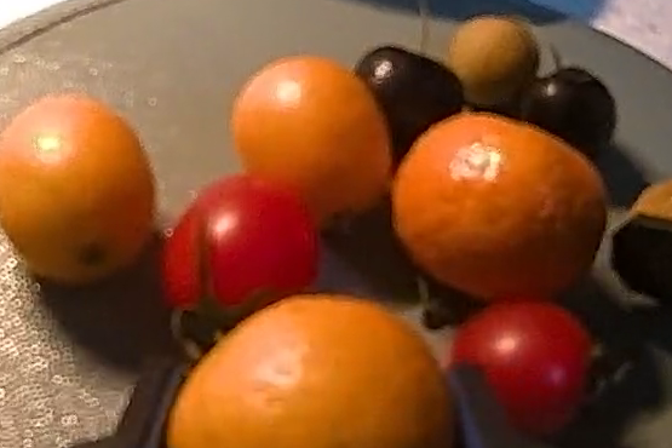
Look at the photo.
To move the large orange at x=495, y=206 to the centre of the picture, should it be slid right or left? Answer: Left
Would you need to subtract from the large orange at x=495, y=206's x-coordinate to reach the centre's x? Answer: Yes
